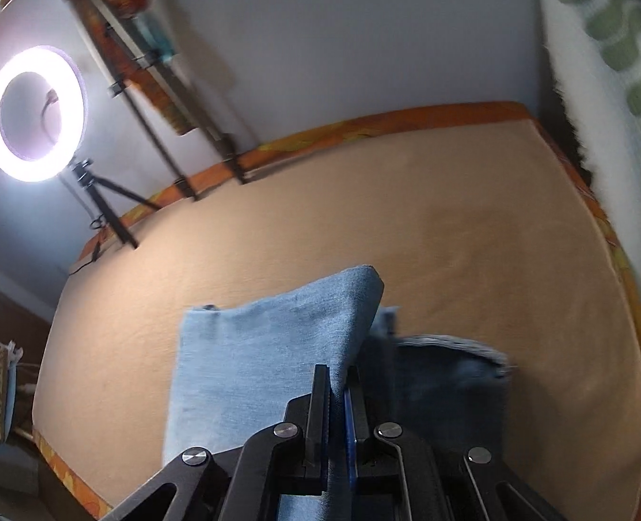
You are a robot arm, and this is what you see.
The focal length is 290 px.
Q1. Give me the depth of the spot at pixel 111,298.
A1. 43.6 cm

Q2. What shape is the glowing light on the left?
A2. The glowing light is ring-shaped.

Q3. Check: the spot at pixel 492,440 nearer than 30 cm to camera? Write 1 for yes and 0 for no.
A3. 1

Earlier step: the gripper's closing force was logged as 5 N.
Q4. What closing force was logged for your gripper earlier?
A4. The closing force was logged as 5 N.

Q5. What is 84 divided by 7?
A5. It is 12.

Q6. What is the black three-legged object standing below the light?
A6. It is a small tripod stand.

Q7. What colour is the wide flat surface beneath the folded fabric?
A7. The wide flat surface is brown.

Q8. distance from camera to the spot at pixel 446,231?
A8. 26.0 cm

